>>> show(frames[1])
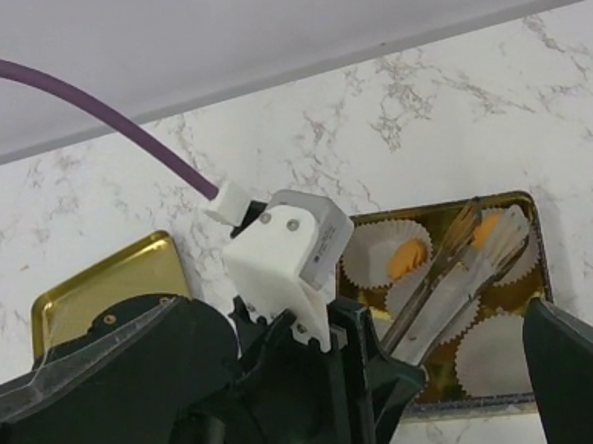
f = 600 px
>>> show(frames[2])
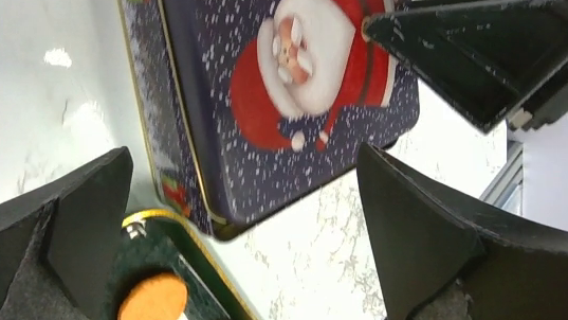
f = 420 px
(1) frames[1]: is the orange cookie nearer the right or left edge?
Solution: right
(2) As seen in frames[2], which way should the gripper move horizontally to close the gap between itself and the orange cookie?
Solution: left
